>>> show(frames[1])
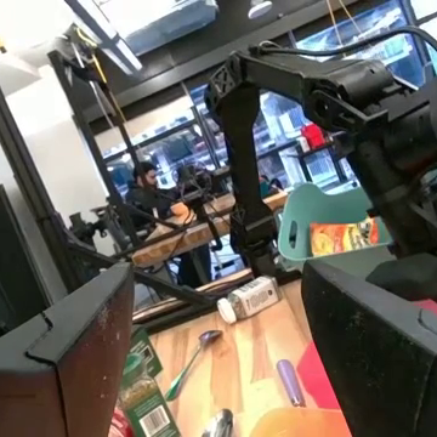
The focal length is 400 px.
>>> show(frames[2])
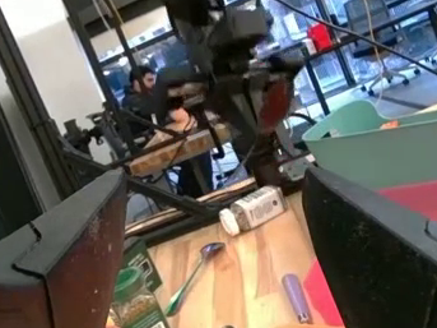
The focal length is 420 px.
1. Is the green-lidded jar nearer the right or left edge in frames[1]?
left
